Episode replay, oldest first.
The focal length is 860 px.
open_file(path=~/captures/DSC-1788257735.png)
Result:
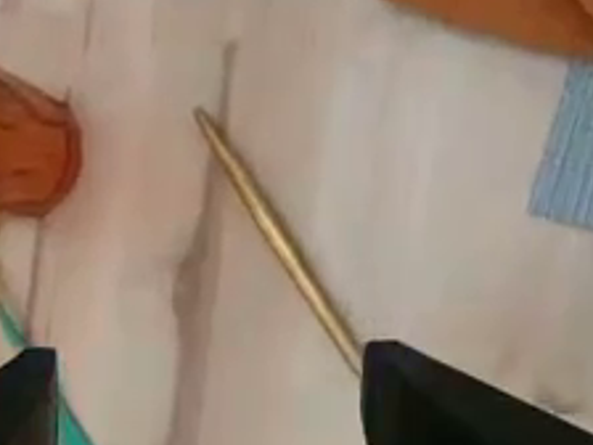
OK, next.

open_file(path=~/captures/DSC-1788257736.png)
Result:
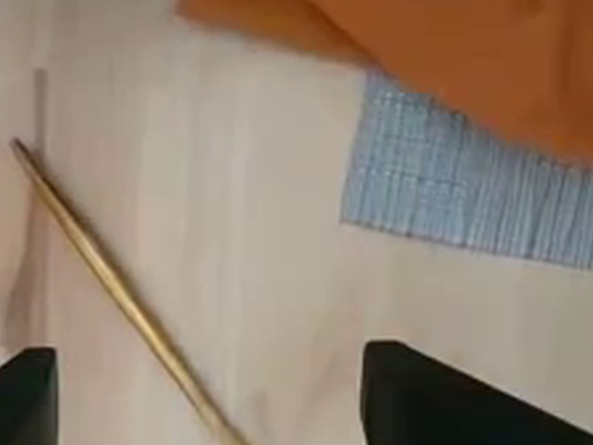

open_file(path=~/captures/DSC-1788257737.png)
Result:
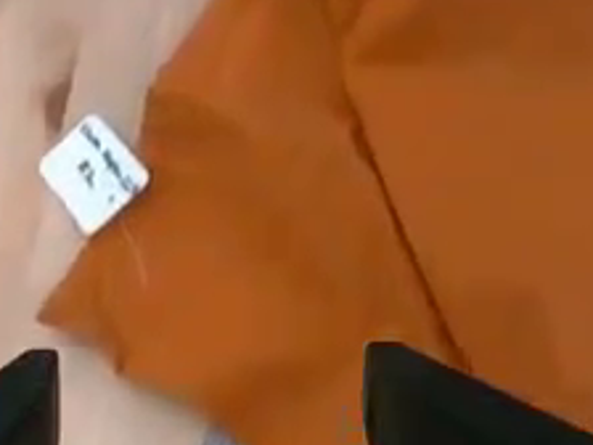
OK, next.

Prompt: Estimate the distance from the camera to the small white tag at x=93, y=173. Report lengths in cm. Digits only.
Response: 35.5

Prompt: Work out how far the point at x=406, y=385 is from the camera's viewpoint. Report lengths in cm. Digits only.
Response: 9.6

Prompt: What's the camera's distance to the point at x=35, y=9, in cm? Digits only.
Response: 38.9

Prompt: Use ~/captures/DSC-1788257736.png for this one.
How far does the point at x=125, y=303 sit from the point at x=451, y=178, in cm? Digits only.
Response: 12.6

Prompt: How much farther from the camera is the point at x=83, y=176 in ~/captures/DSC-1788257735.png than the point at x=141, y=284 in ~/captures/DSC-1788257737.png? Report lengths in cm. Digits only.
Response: 5.2

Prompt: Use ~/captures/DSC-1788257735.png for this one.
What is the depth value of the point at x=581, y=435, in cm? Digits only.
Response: 8.2

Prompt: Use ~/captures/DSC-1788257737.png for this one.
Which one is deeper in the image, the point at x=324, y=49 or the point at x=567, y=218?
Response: point at x=324, y=49

